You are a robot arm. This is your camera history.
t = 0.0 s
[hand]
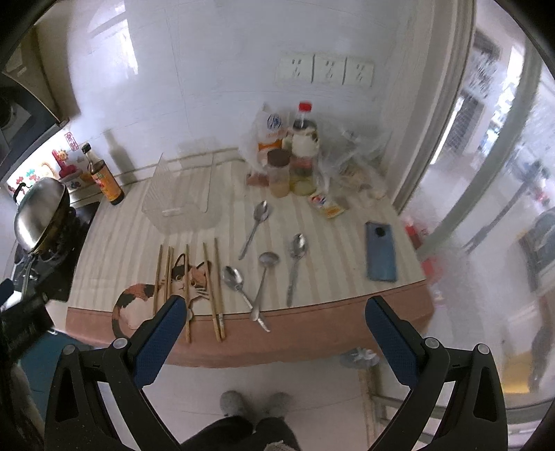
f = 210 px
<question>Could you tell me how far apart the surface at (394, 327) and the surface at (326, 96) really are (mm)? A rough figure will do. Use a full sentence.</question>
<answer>Going straight from the surface at (394, 327) to the surface at (326, 96) covers 627 mm.</answer>
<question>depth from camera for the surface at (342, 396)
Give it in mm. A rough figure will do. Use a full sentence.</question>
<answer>The camera is separated from the surface at (342, 396) by 897 mm.</answer>
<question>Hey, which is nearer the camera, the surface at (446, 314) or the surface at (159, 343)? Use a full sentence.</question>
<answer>Between the surface at (446, 314) and the surface at (159, 343), the one closer to the camera is the surface at (159, 343).</answer>
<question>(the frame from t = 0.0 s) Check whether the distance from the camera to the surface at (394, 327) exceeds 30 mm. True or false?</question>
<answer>true</answer>
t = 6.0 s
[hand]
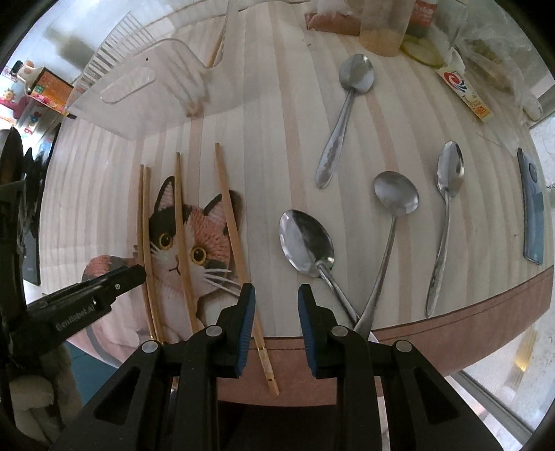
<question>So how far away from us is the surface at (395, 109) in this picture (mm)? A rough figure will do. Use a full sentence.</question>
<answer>Relative to the camera, the surface at (395, 109) sits at a depth of 166 mm.</answer>
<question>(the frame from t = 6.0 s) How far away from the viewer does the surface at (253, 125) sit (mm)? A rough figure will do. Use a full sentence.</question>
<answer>From where the picture was taken, the surface at (253, 125) is about 184 mm away.</answer>
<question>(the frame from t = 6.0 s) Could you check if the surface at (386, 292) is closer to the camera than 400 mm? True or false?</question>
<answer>true</answer>
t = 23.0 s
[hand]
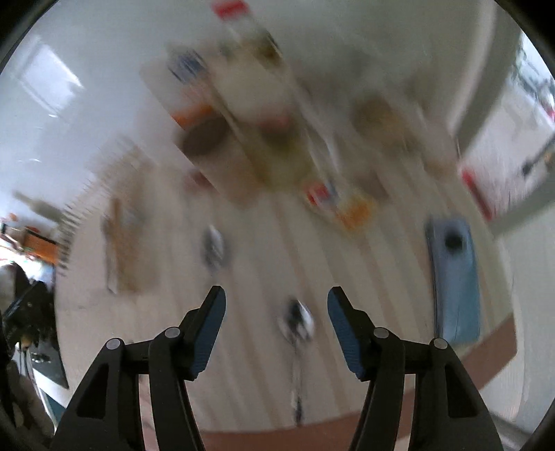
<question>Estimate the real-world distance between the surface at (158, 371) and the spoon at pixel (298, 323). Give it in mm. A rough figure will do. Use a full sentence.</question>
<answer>The Euclidean distance from the surface at (158, 371) to the spoon at pixel (298, 323) measures 189 mm.</answer>
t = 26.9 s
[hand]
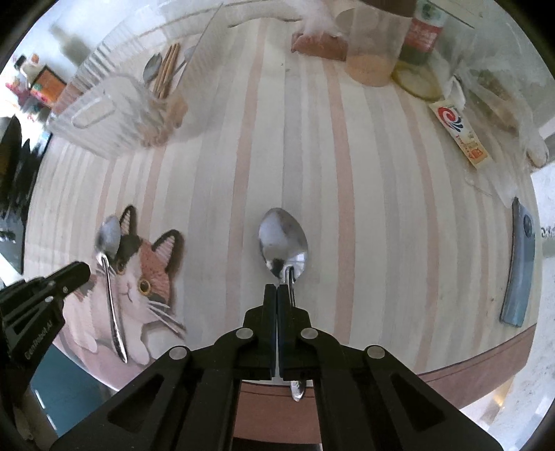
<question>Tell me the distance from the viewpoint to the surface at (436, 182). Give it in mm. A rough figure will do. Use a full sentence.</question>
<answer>In this image, the depth of the surface at (436, 182) is roughly 111 mm.</answer>
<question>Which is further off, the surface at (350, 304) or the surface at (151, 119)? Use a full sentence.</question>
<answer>Between the surface at (350, 304) and the surface at (151, 119), the greater distance from the camera belongs to the surface at (151, 119).</answer>
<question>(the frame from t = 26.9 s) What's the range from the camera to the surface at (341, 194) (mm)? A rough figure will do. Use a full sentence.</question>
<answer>The range from the camera to the surface at (341, 194) is 117 mm.</answer>
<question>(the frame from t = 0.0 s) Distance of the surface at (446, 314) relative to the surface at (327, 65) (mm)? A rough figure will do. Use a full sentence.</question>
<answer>The estimated distance from the surface at (446, 314) to the surface at (327, 65) is 783 mm.</answer>
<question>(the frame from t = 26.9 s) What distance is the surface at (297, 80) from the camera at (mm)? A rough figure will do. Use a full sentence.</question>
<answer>Looking through the camera, the surface at (297, 80) is about 134 mm away.</answer>
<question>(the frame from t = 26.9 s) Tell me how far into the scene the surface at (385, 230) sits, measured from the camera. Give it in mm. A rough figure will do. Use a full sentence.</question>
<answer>Seen from the camera, the surface at (385, 230) lies at a depth of 110 mm.</answer>
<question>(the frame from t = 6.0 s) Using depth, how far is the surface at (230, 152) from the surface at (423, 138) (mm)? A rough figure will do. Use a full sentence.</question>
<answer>The estimated distance from the surface at (423, 138) to the surface at (230, 152) is 192 mm.</answer>
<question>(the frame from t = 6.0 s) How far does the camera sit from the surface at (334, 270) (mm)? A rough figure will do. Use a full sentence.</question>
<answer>The z-distance from the camera to the surface at (334, 270) is 167 mm.</answer>
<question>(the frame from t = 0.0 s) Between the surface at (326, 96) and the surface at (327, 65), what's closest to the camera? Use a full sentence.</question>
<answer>Between the surface at (326, 96) and the surface at (327, 65), the one that comes first in depth is the surface at (327, 65).</answer>
